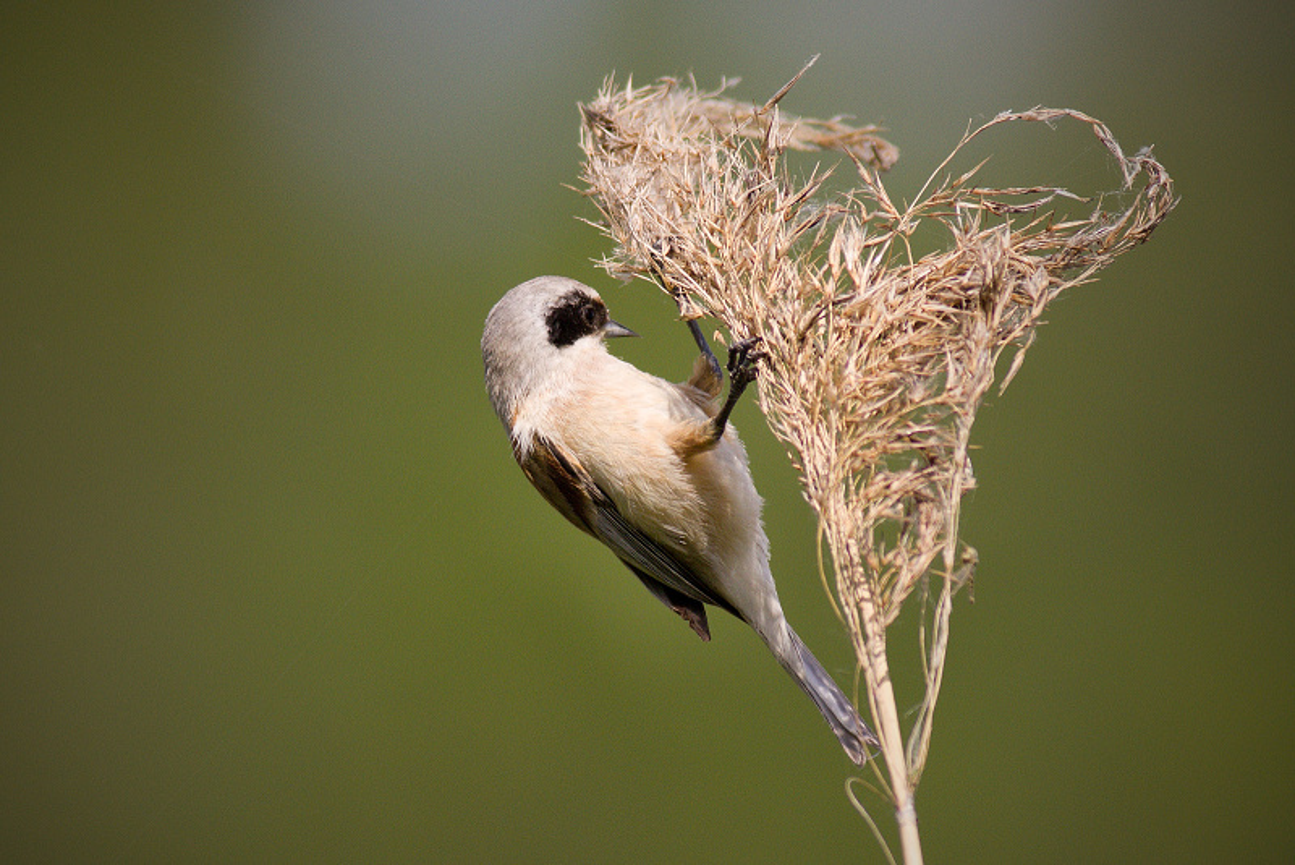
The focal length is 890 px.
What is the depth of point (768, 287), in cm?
13.9
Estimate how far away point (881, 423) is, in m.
0.13
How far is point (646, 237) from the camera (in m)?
0.15
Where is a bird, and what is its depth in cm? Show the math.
Position in the image: (646, 465)
Opposite edges: (510, 290), (870, 742)
Span in pixels = sqrt((870 - 510)^2 + (742 - 290)^2) = 578 px
Actual span ≈ 11.7 cm
Depth = focal length * actual span / span in pixels = 890 * 11.7 / 578 = 18.0 cm
